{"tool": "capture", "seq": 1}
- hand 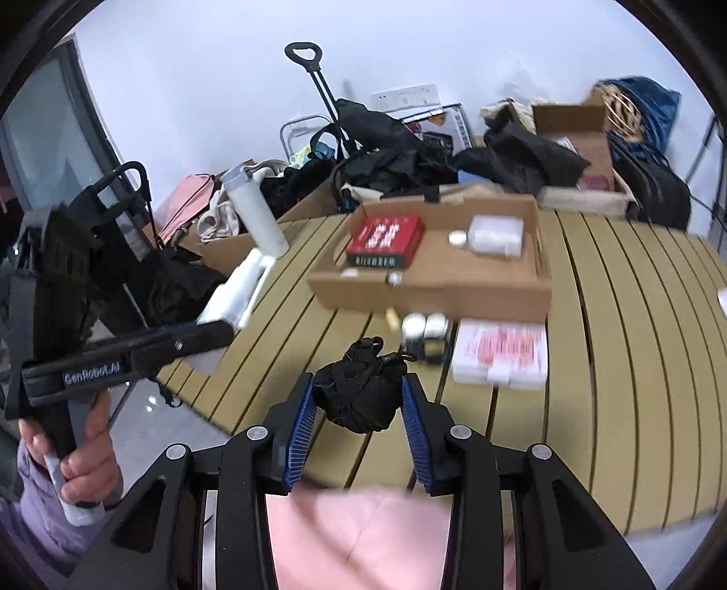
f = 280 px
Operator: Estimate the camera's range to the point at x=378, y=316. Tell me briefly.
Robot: Looks like 0.381 meters.
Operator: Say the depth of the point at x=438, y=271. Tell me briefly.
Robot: About 0.401 meters from the camera.
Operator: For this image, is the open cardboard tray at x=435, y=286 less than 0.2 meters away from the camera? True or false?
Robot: False
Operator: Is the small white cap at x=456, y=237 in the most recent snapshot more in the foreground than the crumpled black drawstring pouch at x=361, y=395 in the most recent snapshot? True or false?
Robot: False
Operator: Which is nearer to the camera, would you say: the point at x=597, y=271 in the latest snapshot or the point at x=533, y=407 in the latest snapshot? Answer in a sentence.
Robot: It looks like the point at x=533, y=407 in the latest snapshot is nearer.
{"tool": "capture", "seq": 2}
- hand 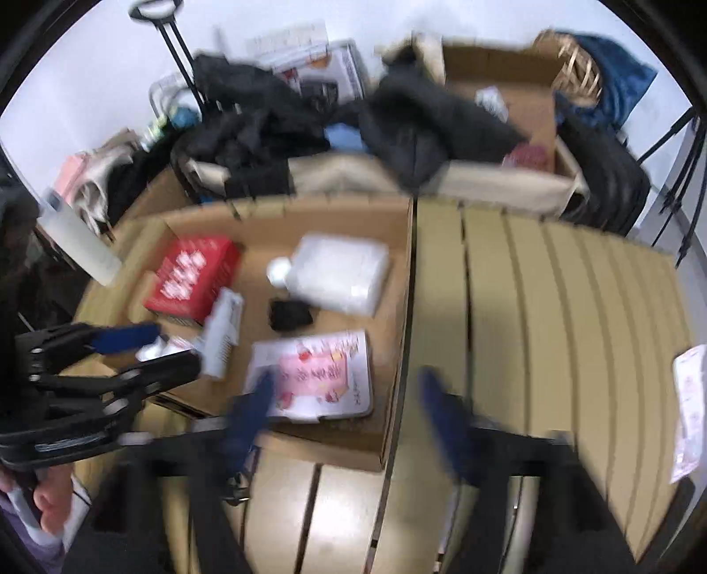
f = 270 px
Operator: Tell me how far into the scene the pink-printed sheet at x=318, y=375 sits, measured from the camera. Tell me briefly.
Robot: Close to 0.213 meters.
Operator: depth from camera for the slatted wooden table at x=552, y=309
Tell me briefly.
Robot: Roughly 0.227 meters.
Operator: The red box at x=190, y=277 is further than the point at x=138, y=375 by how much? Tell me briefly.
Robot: By about 0.180 meters.
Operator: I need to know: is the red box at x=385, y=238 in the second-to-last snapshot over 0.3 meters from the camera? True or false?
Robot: True
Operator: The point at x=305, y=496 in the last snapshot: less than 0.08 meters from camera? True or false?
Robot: False
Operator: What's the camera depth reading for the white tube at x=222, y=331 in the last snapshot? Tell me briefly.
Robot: 0.248 meters.
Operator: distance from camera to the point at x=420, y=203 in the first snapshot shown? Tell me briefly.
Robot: Depth: 0.449 meters.
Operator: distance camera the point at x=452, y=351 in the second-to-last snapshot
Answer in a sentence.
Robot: It's roughly 0.307 meters from the lens.
